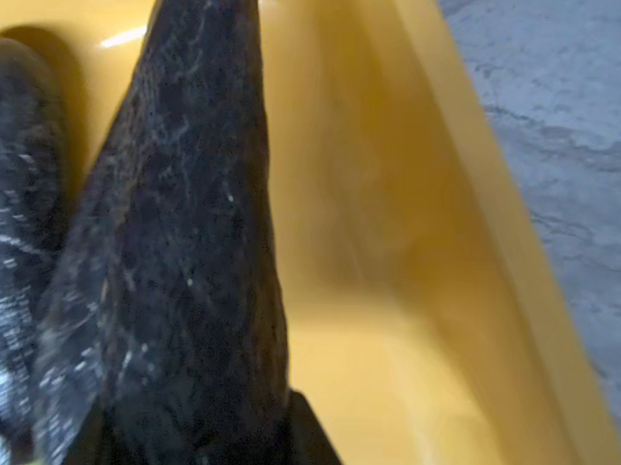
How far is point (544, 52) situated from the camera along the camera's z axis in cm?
17.0

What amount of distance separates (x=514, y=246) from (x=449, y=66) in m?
0.03

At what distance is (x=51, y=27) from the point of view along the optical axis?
15.7 centimetres

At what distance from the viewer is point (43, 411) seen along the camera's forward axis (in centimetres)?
12.9

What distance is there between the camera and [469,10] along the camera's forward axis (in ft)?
0.57

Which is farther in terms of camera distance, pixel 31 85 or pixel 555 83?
pixel 555 83

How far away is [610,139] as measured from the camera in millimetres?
166

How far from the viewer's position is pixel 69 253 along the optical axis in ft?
0.44

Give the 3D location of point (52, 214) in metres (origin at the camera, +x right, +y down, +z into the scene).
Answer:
(-0.087, -0.005, 0.146)

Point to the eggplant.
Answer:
[185,193]

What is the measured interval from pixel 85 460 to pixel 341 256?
101mm

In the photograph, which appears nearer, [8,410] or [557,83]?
[8,410]

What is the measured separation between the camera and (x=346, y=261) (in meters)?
0.16

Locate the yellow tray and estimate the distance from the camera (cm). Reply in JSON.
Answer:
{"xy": [352, 148], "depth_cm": 16.2}

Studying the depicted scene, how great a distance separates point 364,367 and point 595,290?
0.230ft

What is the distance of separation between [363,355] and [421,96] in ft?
0.27

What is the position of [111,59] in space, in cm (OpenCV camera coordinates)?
(-7.9, -6.4, 16.9)

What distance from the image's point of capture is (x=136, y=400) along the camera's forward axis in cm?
6.9

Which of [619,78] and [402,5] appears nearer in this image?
[402,5]
